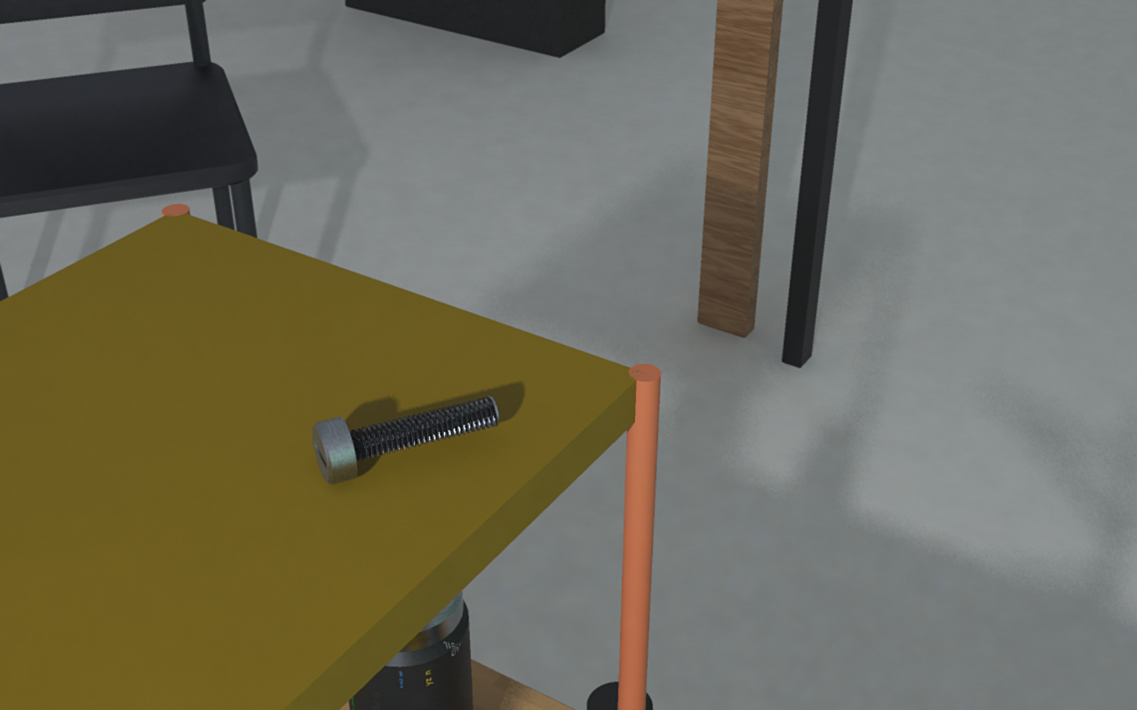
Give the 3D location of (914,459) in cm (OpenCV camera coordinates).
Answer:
(52.5, 15.8, 213.3)

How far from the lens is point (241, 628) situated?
36.5 centimetres

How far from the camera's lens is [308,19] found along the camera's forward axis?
3.745 meters

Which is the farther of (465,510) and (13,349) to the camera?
(13,349)

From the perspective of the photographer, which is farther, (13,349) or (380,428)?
(13,349)

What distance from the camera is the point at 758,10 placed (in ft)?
6.929

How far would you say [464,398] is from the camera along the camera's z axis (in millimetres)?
454

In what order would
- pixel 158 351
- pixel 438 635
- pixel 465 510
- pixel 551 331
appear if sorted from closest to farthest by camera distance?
pixel 465 510, pixel 158 351, pixel 438 635, pixel 551 331

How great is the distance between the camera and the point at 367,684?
67.2cm

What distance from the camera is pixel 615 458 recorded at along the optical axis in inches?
83.96

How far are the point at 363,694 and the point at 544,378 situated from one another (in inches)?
11.03

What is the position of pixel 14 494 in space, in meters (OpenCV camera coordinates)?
(-0.162, 0.041, 0.412)

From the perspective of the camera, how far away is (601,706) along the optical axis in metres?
0.633

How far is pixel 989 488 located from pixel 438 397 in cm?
175.9

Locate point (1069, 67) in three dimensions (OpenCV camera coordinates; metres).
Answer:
(1.237, -0.710, 3.474)

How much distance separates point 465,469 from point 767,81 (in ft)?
6.005

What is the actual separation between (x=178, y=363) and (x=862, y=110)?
9.675 feet

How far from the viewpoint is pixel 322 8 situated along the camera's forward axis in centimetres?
382.2

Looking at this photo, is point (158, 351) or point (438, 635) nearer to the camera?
point (158, 351)

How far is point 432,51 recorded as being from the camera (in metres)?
3.557

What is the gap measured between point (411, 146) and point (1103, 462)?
1614 mm

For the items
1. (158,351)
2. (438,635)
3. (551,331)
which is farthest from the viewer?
(551,331)

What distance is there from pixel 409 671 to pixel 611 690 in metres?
0.097
